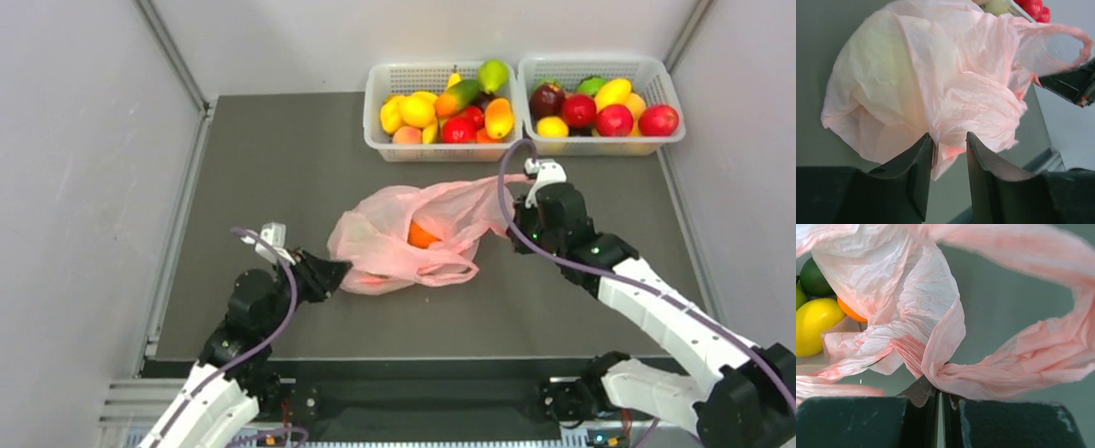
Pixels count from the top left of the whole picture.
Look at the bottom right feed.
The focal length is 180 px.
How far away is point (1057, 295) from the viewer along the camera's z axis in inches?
9.90

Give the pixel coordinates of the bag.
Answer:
(1001,373)

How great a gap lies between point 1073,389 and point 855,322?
335 millimetres

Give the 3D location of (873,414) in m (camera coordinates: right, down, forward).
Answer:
(-0.013, 0.014, 0.032)

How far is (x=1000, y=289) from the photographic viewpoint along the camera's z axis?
267 millimetres

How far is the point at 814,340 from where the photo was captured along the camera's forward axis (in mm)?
270

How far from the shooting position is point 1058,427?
31 mm

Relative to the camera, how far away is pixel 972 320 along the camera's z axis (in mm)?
274

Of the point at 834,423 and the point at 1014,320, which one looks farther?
the point at 1014,320

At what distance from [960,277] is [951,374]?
20.7cm

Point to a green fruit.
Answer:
[812,277]

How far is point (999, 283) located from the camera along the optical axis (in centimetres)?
26.7

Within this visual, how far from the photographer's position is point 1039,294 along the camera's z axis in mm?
256

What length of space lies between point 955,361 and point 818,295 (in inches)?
9.74

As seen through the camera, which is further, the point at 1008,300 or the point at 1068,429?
the point at 1008,300

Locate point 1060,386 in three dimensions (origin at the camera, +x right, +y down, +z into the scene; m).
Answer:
(0.158, 0.068, 0.247)

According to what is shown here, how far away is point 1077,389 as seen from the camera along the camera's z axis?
244mm

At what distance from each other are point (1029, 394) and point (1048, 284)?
15.8 centimetres

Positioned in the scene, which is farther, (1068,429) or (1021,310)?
(1021,310)
